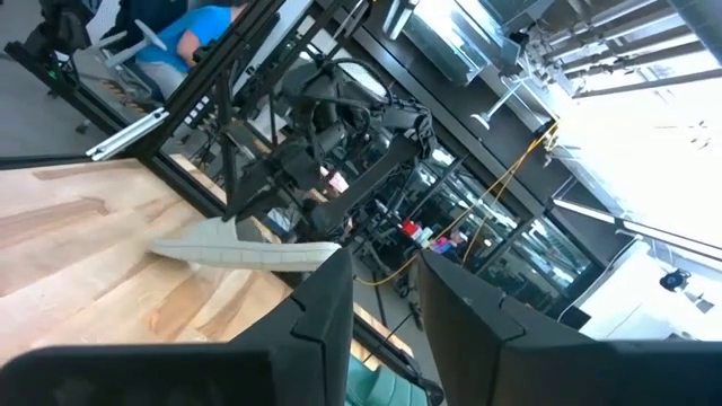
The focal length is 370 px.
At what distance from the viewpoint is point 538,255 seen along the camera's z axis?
4.53 metres

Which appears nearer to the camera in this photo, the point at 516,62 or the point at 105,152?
the point at 105,152

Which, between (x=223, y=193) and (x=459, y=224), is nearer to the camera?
(x=223, y=193)

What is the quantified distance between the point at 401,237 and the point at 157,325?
4.24m

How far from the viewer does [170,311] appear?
441 mm

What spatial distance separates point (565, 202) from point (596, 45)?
2.17 metres

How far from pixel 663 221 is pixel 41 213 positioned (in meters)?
4.83

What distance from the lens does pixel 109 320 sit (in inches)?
14.41

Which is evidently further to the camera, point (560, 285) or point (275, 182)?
point (560, 285)

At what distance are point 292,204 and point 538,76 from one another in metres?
3.72

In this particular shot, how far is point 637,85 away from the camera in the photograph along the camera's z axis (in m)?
2.85

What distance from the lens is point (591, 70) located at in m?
3.09

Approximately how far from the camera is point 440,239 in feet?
14.86

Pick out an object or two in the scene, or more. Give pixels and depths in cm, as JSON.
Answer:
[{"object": "slide", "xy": [244, 250], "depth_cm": 45.3}]

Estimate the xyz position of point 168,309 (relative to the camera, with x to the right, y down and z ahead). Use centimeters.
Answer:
(-22.9, 13.3, 43.9)

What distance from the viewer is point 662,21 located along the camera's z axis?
7.479ft

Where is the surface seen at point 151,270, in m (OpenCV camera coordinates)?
(-0.269, 0.092, 0.474)

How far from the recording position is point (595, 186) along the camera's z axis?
4342mm
